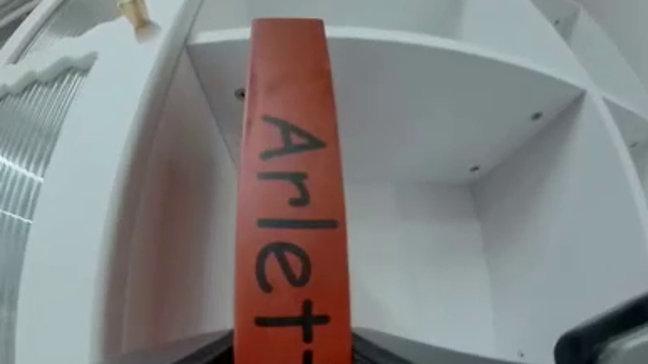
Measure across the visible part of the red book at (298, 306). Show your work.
Real size: about 4.5 cm
Edge pixels: (235, 306), (349, 306)
Apparent size = 349 - 235 = 114 px
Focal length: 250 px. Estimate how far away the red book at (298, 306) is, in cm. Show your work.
Distance from the camera = focal length * real size / apparent size = 250 * 4.5 / 114 = 9.9 cm
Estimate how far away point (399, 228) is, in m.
0.360
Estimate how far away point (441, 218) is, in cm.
36.3
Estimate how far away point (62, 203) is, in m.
0.101
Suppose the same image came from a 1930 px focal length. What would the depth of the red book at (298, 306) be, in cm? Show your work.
Distance from the camera = focal length * real size / apparent size = 1930 * 4.5 / 114 = 76.2 cm
